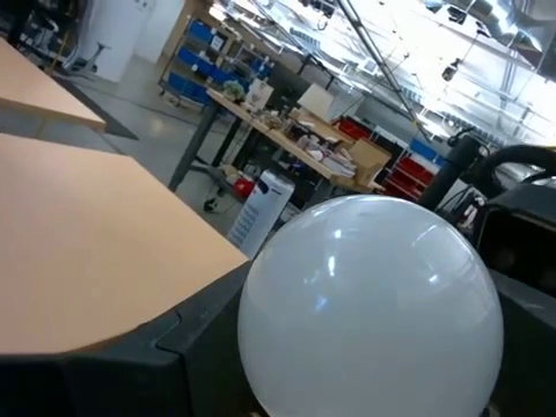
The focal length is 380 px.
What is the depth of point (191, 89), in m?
5.854
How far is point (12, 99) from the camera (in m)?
1.068
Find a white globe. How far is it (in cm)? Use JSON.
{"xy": [371, 326], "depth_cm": 7.0}
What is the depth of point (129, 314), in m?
0.665
